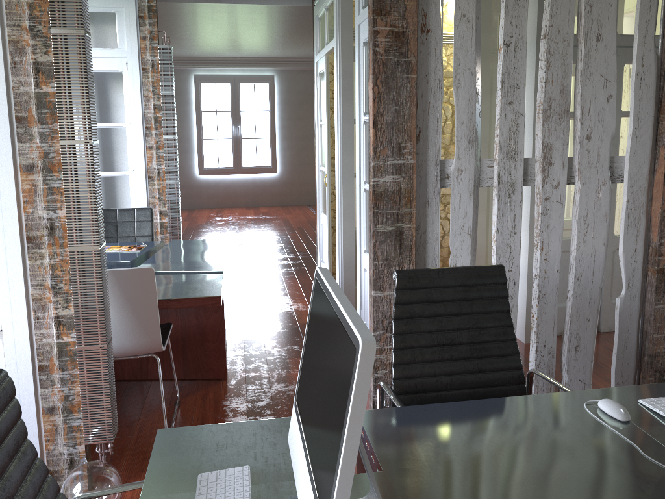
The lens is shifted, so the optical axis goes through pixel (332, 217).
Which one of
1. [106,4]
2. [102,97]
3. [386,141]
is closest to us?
[386,141]

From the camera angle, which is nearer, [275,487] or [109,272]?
[275,487]

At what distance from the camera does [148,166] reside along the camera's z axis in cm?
520

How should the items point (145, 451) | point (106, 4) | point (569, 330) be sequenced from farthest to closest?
point (106, 4)
point (145, 451)
point (569, 330)

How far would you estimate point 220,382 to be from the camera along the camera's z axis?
3535 mm

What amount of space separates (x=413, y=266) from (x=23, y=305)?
5.02 ft

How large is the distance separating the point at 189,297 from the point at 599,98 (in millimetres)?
2180

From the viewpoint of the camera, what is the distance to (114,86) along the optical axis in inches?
213

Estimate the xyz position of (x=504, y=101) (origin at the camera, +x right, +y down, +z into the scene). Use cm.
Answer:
(70, -48, 235)

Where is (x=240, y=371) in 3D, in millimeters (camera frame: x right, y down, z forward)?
(-589, 991, 3685)

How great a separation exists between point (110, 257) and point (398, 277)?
106 inches

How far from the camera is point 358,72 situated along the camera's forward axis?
3.68 meters

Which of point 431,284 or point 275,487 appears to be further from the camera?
point 431,284

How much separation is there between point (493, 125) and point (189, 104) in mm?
7990

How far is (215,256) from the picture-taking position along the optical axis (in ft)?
13.3

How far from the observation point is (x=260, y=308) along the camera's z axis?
16.5 ft

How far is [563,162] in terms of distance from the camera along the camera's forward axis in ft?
7.98

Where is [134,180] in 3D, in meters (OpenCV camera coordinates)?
(-1.79, -0.34, 5.21)

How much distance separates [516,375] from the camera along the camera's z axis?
2.06m

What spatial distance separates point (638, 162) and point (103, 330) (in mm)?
2330

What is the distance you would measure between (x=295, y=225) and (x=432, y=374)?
758 cm

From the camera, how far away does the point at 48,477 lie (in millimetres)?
1294

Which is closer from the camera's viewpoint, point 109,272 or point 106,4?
point 109,272
